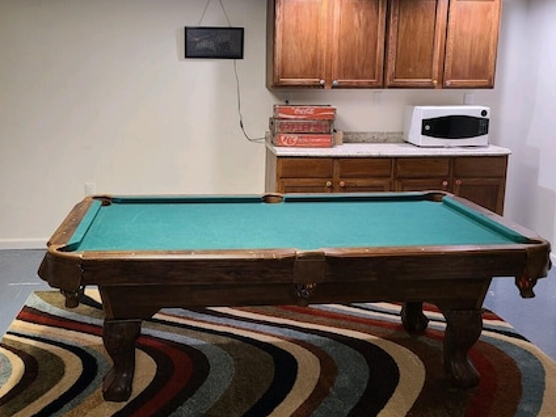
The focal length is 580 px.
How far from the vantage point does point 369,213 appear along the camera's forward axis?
3.01m

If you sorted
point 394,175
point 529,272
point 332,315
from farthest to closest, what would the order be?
1. point 394,175
2. point 332,315
3. point 529,272

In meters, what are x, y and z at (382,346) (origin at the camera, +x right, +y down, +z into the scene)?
(0.57, 0.76, 3.26)

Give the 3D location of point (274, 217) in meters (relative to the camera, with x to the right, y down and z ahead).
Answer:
(-0.02, 0.04, 2.92)

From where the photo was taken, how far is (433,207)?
10.4 ft

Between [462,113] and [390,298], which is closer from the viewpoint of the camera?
[390,298]

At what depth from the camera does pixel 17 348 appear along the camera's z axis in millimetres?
3077

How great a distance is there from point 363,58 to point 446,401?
2.83 meters

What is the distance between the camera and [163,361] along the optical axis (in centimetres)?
300

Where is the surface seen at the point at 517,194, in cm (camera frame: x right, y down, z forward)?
(208, -13, 524)

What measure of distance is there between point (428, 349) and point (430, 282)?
81cm

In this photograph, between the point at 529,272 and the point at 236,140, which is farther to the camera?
the point at 236,140

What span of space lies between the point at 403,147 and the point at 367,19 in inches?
42.1

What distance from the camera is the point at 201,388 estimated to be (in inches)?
109

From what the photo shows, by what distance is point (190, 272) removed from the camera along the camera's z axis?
222 centimetres

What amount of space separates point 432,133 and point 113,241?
314 centimetres

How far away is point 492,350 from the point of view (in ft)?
10.7

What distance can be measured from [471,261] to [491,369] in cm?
94

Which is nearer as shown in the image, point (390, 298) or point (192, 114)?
point (390, 298)

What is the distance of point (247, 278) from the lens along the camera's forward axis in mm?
2261

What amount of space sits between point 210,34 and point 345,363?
2.92 metres

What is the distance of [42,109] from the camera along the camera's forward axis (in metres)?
4.65

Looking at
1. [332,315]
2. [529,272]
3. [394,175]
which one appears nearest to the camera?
[529,272]
